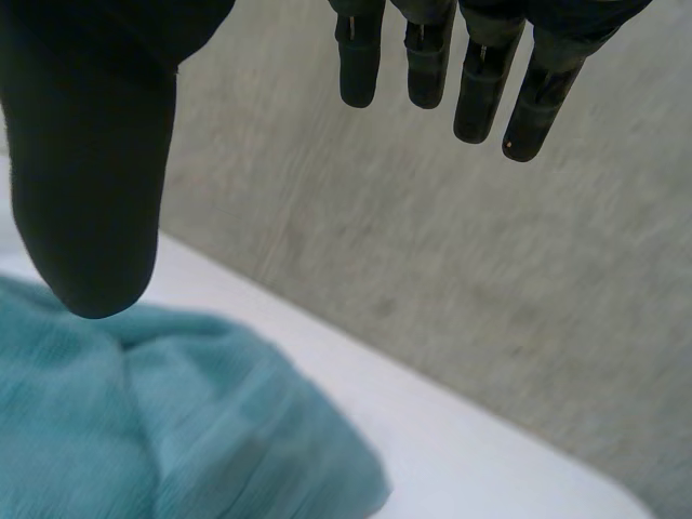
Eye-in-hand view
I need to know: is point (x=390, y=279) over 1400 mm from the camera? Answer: no
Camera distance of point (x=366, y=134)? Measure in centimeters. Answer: 63.7 cm
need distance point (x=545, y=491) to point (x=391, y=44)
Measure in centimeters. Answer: 62.4 cm
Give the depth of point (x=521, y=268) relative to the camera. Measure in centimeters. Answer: 60.0 cm
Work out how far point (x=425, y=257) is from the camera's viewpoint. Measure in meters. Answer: 0.637 m
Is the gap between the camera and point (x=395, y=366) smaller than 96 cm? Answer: yes
